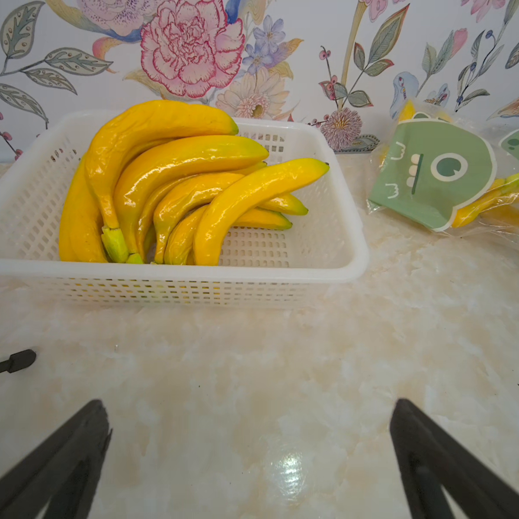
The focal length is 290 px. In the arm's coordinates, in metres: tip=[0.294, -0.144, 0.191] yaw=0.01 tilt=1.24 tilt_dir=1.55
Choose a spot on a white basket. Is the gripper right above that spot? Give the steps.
White basket: pixel (255, 258)
Where the gripper would land: (229, 495)
Offset right in the image ≈ 0.022 m
Offset up in the image ≈ 0.228 m
Image right, in the arm's axes = (cos(yaw), sin(yaw)) = (cos(0.01), sin(0.01)) = (1.000, 0.010)
Image up, in the arm's axes = (-sin(yaw), cos(yaw)) = (-0.010, 1.000)
Move = offset right * image right + offset up * image up = 0.022 * (1.000, 0.010) + 0.228 * (-0.010, 1.000) = (0.020, 0.228) m
Goal = tip + move = (0.294, -0.144) + (0.020, 0.228) = (0.314, 0.084) m
Length of the move = sqrt(0.020^2 + 0.228^2) = 0.229 m
Lined up (within 0.02 m)? 0.229 >= 0.02, so no
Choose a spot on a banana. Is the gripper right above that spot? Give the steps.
Banana: pixel (278, 179)
Where the gripper would land: (229, 495)
Offset right in the image ≈ 0.036 m
Offset up in the image ≈ 0.242 m
Image right, in the arm's axes = (cos(yaw), sin(yaw)) = (cos(0.01), sin(0.01)) = (1.000, 0.010)
Image up, in the arm's axes = (-sin(yaw), cos(yaw)) = (-0.010, 1.000)
Move = offset right * image right + offset up * image up = 0.036 * (1.000, 0.010) + 0.242 * (-0.010, 1.000) = (0.034, 0.242) m
Goal = tip + move = (0.294, -0.144) + (0.034, 0.242) = (0.328, 0.098) m
Length of the move = sqrt(0.034^2 + 0.242^2) = 0.244 m
Lined up (within 0.02 m)? 0.244 >= 0.02, so no
